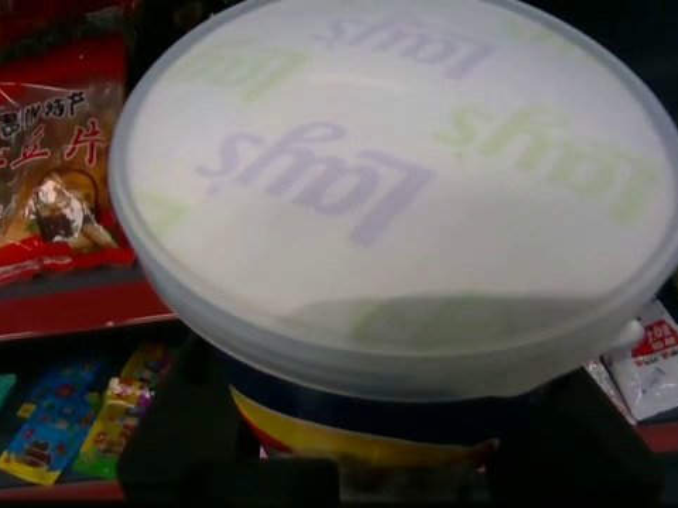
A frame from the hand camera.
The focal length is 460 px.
Report the depth value at the spot at (137, 289).
=> 38.7 centimetres
Work out whether the spot at (71, 370) or the spot at (62, 150) is the more distant one.
=> the spot at (71, 370)
I want to know how far the spot at (93, 288) is from the camera.
=> 39.2 centimetres
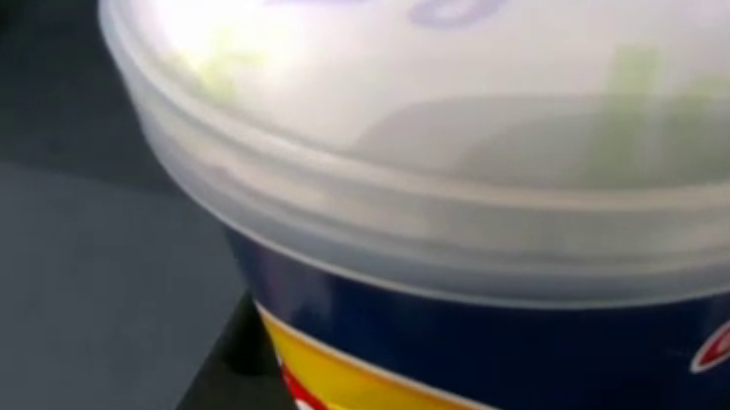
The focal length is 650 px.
Report the depth value at the spot at (6, 393).
=> 23.6 centimetres
Work out whether the spot at (48, 185) or the spot at (74, 20) is the more distant one.
=> the spot at (74, 20)
I want to know how far the spot at (139, 256) is from the camera.
=> 27.8 centimetres
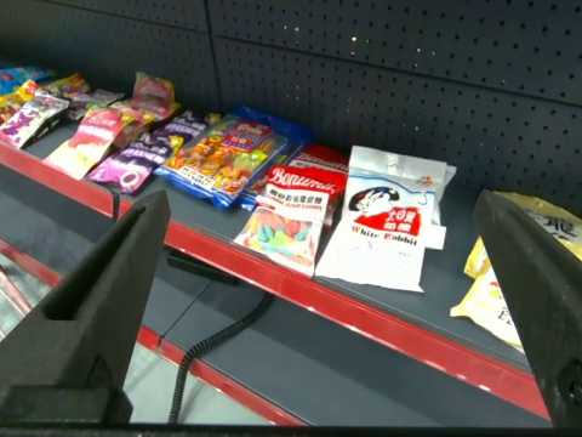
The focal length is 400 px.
Report the depth value at the spot at (57, 266).
=> 107.7 centimetres
Work out whether the spot at (349, 73) or the spot at (428, 24) is the more distant one.
=> the spot at (349, 73)
I want to know how far the spot at (468, 86) is from the camera.
=> 56.8 centimetres
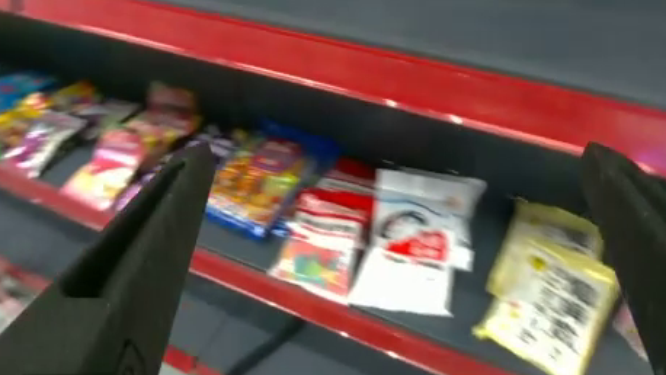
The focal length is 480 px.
Report the depth value at the spot at (416, 256).
=> 67.2 centimetres
Work out whether the spot at (418, 192) or the spot at (249, 355) is the more distant one.
=> the spot at (249, 355)
I want to know how far the spot at (102, 178) is from the camera.
=> 86.0 centimetres
